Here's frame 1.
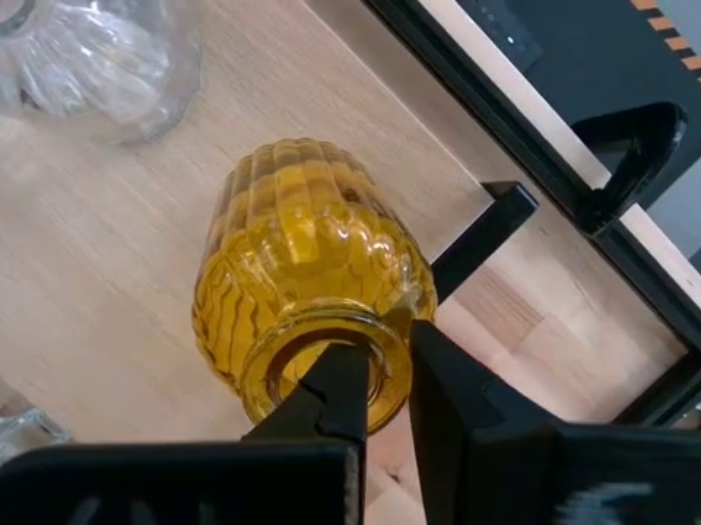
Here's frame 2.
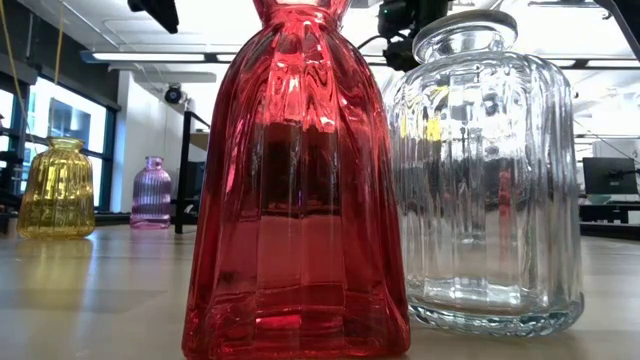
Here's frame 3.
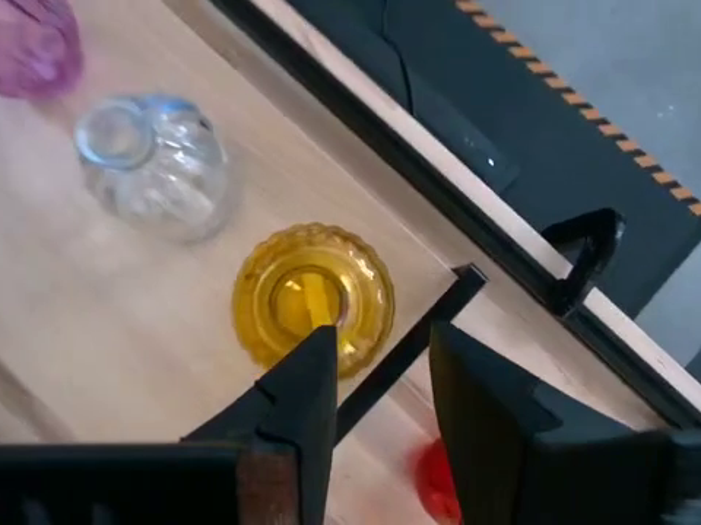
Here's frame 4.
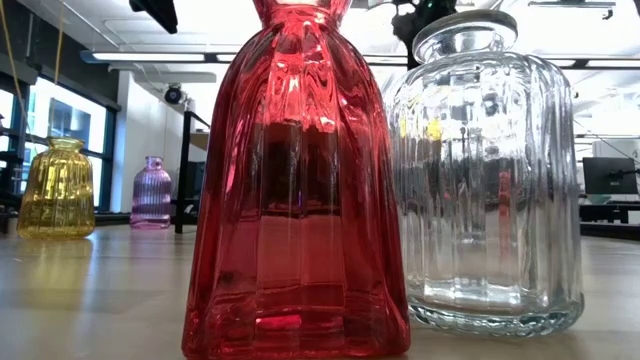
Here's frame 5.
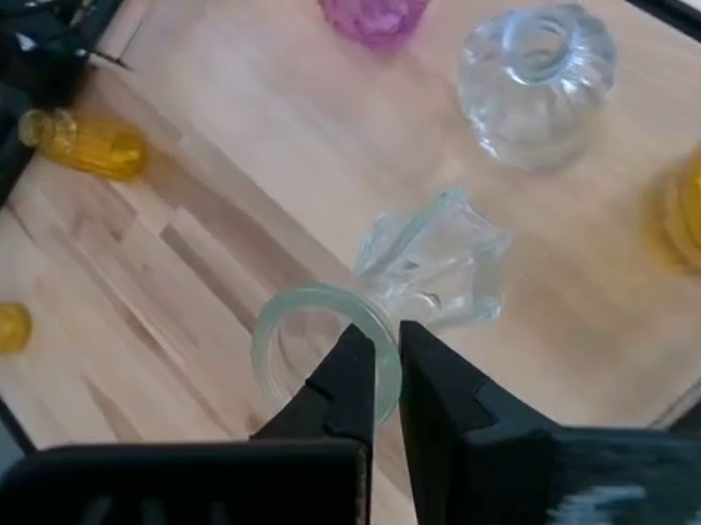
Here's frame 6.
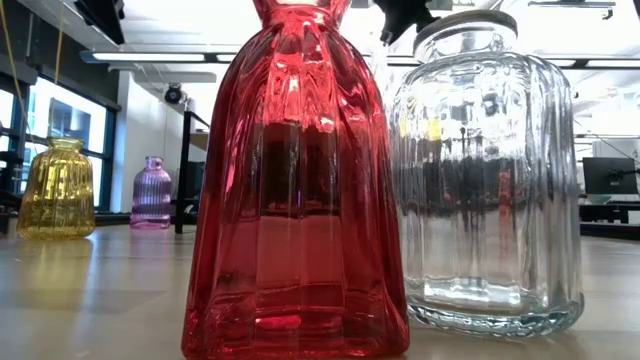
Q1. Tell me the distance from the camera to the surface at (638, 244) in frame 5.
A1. ~23.2 cm.

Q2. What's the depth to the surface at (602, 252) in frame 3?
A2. ~36.4 cm.

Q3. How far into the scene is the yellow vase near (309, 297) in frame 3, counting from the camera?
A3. ~16.8 cm.

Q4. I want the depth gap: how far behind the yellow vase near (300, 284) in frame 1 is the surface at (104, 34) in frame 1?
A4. ~2.7 cm.

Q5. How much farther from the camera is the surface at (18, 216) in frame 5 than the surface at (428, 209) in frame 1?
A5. 39.4 cm.

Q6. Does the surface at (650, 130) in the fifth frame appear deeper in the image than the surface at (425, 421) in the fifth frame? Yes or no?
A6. Yes.

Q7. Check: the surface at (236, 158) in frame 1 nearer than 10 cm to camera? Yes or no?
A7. No.

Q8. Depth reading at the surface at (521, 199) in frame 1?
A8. ~16.1 cm.

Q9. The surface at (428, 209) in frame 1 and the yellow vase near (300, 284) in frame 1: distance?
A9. ~10.2 cm.

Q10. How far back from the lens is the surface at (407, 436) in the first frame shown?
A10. ~36.5 cm.

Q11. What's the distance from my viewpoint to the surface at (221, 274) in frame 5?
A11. ~48.4 cm.

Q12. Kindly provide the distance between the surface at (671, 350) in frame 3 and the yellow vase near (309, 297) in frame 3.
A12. ~140.9 cm.

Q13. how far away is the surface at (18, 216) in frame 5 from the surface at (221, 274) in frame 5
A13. ~31.4 cm.

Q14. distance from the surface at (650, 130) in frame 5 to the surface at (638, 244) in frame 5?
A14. ~5.6 cm.

